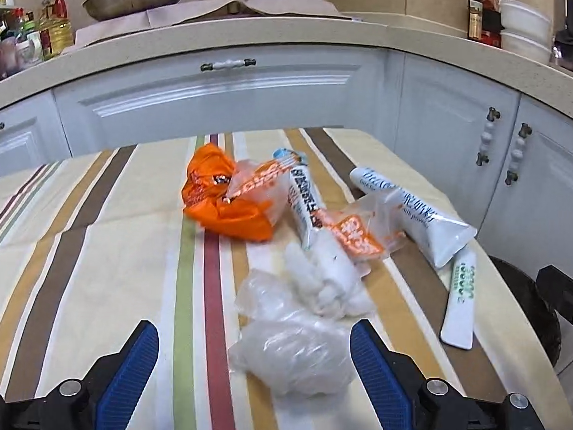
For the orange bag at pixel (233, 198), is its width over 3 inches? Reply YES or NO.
NO
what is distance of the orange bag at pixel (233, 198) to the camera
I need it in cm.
From the viewpoint of this photo, the orange bag at pixel (233, 198) is 21.9 centimeters away.
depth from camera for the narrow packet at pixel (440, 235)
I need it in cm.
The estimated depth of the narrow packet at pixel (440, 235) from the camera is 20.3 centimeters.
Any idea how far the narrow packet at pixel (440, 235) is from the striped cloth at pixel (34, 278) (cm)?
The Euclidean distance from the narrow packet at pixel (440, 235) to the striped cloth at pixel (34, 278) measures 33.6 centimeters.
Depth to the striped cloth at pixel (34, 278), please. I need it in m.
Relative to the camera, the striped cloth at pixel (34, 278) sits at a depth of 0.223 meters.
